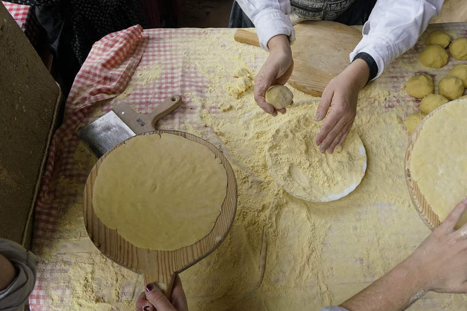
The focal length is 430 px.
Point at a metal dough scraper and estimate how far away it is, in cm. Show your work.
Pixel: (123, 125)
Opposite edges: (83, 141), (181, 100)
Size in pixels = √((181 - 83)² + (141 - 100)²) = 106 px
Physical size ≈ 21.1 cm
Depth = focal length · physical size / size in pixels = 430 · 21.1 / 106 = 85.6 cm
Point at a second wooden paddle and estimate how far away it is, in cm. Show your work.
Pixel: (314, 52)
Opposite edges: (234, 39), (349, 54)
Size in pixels = √((349 - 234)² + (54 - 39)²) = 116 px
Physical size ≈ 26.7 cm
Depth = focal length · physical size / size in pixels = 430 · 26.7 / 116 = 99.0 cm
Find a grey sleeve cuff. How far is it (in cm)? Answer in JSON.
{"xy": [15, 289], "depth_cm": 57.7}
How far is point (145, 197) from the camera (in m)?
0.689
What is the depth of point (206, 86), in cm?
95.2
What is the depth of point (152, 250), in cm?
65.5
